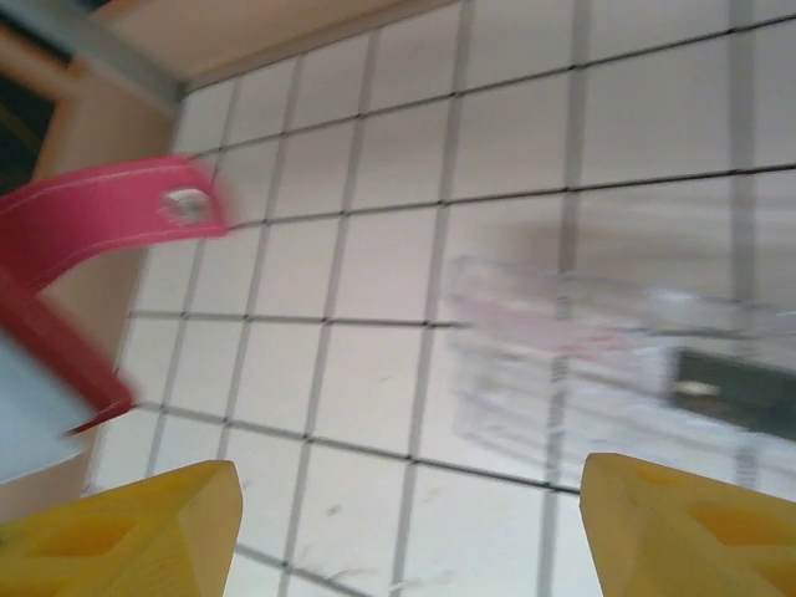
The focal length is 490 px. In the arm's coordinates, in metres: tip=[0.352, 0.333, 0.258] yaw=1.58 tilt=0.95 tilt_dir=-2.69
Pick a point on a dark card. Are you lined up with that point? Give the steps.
Dark card: at (734, 389)
Where the gripper would land if lowered vertically: (618, 483)
Error right in the picture ≈ 0.063 m
Error up in the picture ≈ 0.035 m
Picture right, in the arm's axes = (cos(yaw), sin(yaw)) = (cos(1.58), sin(1.58)) = (-0.009, 1.000)
Picture up, in the arm's axes = (-sin(yaw), cos(yaw)) = (-1.000, -0.009)
Move = error right × picture right + error up × picture up = 0.063 × (-0.009, 1.000) + 0.035 × (-1.000, -0.009) = (-0.036, 0.063) m
Target = tip + move = (0.352, 0.333) + (-0.036, 0.063) = (0.316, 0.396) m
Length of the move = √((-0.036)² + 0.063²) = 0.073 m
Lined up (within 0.02 m)? 0.073 ≥ 0.02, so no
